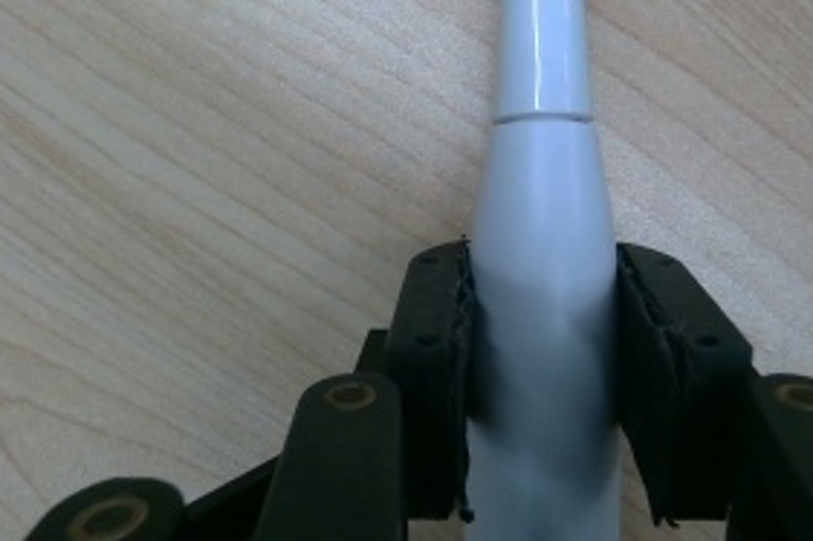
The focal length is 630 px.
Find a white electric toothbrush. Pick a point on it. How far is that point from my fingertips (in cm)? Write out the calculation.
Where the fingertips would meet: at (537, 290), depth ≈ 11.2 cm
White electric toothbrush: at (542, 198), depth ≈ 8.4 cm
Forward = object depth - fingertip depth = 8.4 - 11.2 = -2.8 cm
Right of the fingertips ≈ -0.2 cm
Down from the fingertips ≈ -1.4 cm
Straight-line distance = √(forward² + right² + down²) = √((-2.8)² + (-0.2)² + (-1.4)²) = 3.1 cm
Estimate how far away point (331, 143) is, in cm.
11.0
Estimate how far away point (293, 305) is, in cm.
11.1
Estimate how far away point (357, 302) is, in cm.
11.2
